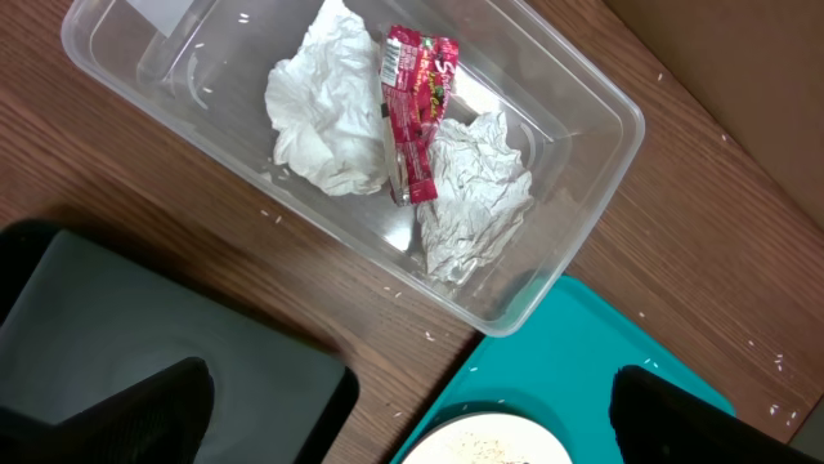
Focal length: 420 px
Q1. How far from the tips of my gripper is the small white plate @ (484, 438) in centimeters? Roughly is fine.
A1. about 34 centimetres

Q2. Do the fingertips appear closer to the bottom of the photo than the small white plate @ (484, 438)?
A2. no

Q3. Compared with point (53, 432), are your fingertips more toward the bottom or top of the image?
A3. top

